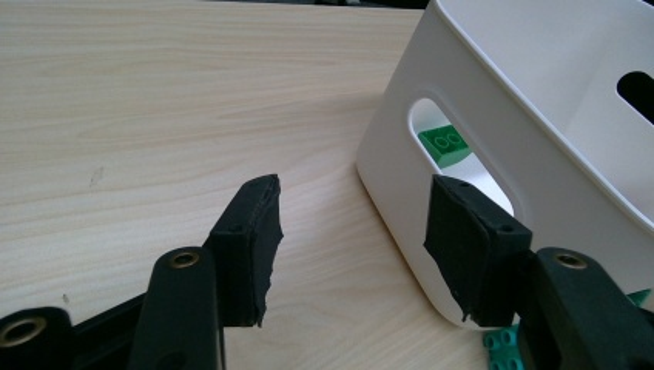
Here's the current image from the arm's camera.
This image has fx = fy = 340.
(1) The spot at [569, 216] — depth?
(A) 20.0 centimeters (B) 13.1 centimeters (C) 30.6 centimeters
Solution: (B)
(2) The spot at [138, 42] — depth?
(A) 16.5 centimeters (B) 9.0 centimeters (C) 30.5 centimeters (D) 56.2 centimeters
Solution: (C)
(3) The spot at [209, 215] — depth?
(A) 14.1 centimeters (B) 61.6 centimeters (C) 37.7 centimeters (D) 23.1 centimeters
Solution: (D)
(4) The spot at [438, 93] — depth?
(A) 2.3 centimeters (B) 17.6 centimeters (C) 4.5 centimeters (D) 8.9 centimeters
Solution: (B)
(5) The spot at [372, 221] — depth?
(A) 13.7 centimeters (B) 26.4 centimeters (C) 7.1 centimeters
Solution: (B)
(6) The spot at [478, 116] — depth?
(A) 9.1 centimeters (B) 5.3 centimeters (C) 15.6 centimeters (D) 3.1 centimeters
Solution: (C)
